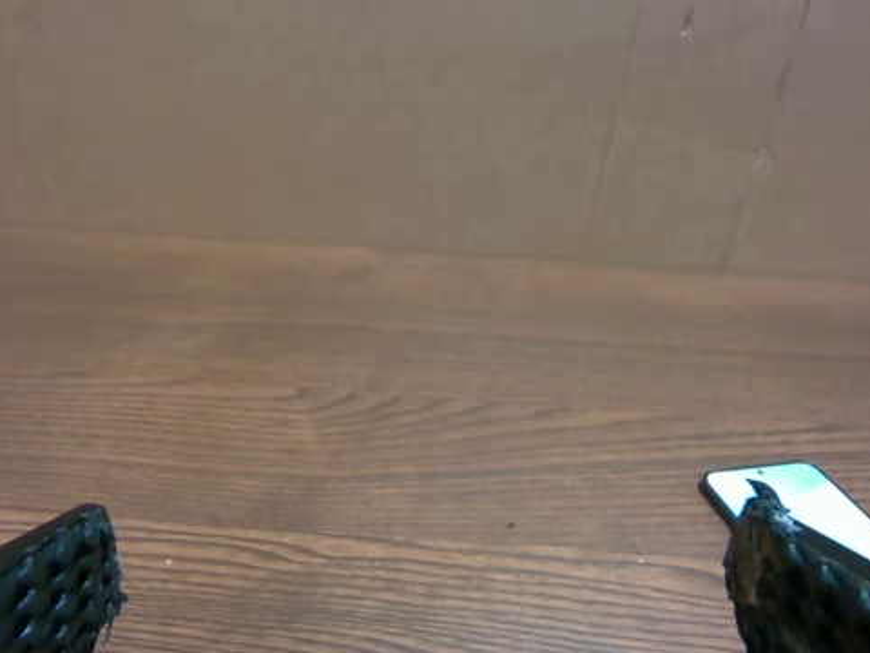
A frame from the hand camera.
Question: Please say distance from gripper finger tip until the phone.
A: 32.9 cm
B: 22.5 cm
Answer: A

